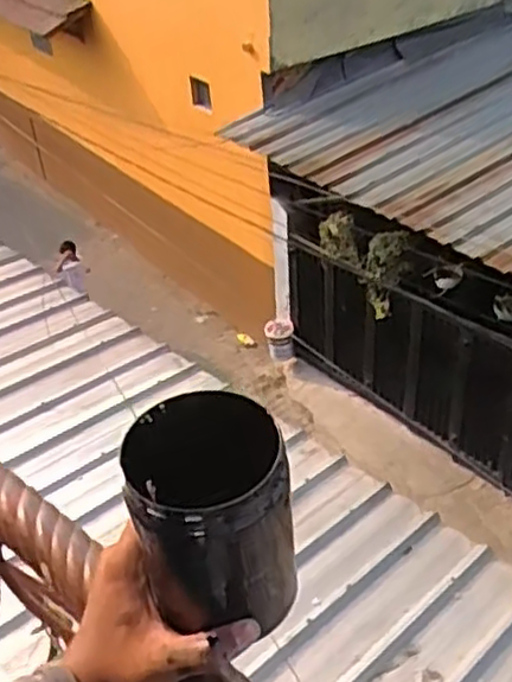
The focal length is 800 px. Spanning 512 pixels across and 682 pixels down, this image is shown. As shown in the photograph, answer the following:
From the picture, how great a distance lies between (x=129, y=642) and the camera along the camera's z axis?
45.9 cm

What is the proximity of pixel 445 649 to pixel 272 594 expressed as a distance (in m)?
2.47

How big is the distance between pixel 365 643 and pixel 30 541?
2357 mm

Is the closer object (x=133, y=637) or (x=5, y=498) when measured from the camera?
(x=133, y=637)

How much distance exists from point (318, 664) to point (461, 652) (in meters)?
0.48

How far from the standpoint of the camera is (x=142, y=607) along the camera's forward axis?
1.521 feet

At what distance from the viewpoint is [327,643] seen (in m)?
2.71

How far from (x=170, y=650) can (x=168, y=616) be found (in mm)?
21

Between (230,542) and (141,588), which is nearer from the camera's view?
(230,542)

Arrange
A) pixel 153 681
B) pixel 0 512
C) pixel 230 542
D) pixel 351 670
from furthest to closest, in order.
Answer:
pixel 351 670 > pixel 0 512 > pixel 153 681 > pixel 230 542

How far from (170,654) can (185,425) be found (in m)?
0.13

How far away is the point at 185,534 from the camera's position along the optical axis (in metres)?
0.40

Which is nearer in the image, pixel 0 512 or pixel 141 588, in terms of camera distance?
pixel 141 588

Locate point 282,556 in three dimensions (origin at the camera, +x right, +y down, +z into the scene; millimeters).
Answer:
(14, 120, 439)

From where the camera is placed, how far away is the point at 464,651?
2669 mm

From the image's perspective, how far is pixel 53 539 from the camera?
1.950ft

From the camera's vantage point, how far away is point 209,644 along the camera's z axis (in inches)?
17.23

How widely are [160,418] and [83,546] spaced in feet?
0.65

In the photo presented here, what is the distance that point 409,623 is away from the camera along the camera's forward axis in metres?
2.77

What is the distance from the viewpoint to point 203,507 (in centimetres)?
38.7

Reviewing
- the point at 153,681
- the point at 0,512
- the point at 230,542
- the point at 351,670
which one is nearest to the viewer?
the point at 230,542

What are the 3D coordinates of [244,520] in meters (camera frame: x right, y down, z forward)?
(-0.006, 0.091, 0.401)

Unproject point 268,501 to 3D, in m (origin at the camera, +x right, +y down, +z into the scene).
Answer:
(0.006, 0.081, 0.400)
